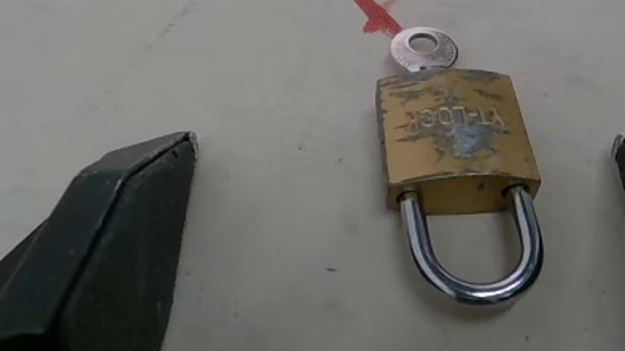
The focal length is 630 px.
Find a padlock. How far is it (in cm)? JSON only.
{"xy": [457, 153], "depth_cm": 9.3}
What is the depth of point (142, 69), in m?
0.117
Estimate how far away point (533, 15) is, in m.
0.127
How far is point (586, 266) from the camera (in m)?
0.092
